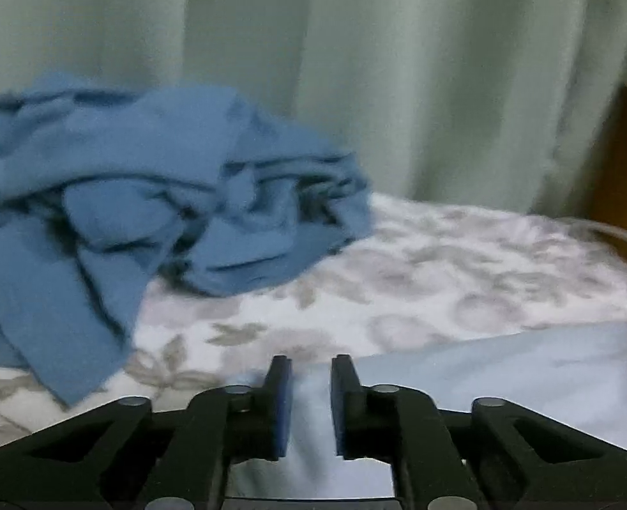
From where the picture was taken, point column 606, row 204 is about 20.8 inches away.
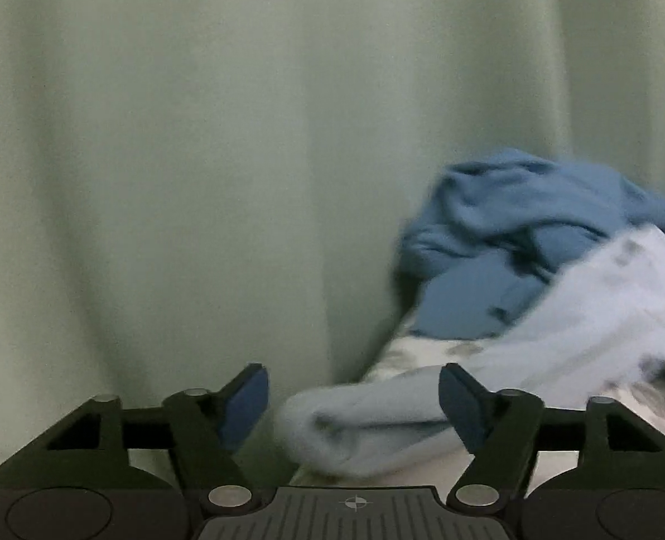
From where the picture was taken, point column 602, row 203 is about 13.7 inches away.
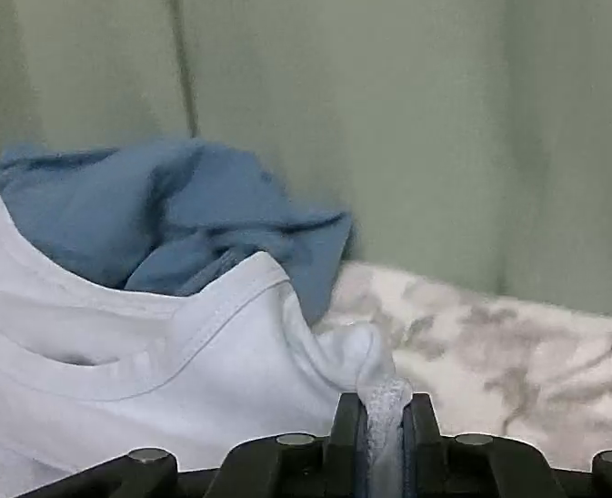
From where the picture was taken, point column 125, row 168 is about 19.6 inches away.
